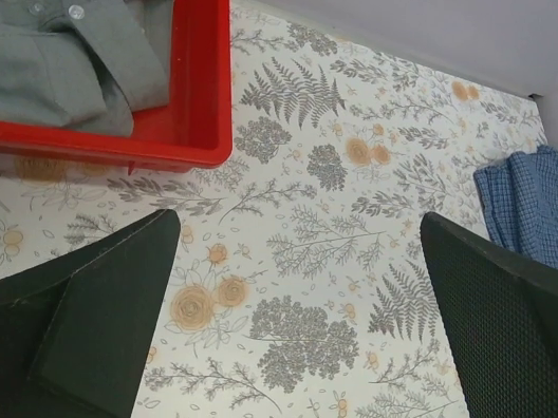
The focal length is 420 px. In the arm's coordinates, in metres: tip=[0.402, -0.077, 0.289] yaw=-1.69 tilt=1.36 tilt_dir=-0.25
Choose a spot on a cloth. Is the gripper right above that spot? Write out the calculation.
Cloth: at (70, 16)
Spot straight below the gripper: (136, 305)
Gap right in the picture ≈ -0.104 m
Gap up in the picture ≈ 0.205 m
Picture right, in the arm's axes = (cos(yaw), sin(yaw)) = (cos(-1.69), sin(-1.69)) = (-0.119, -0.993)
Picture up, in the arm's axes = (-sin(yaw), cos(yaw)) = (0.993, -0.119)
Move = gap right × picture right + gap up × picture up = -0.104 × (-0.119, -0.993) + 0.205 × (0.993, -0.119) = (0.216, 0.079) m
Goal = tip + move = (0.402, -0.077) + (0.216, 0.079) = (0.618, 0.002) m
Distance to move = √(0.216² + 0.079²) = 0.230 m
Lined up (within 0.02 m)? 0.230 ≥ 0.02, so no
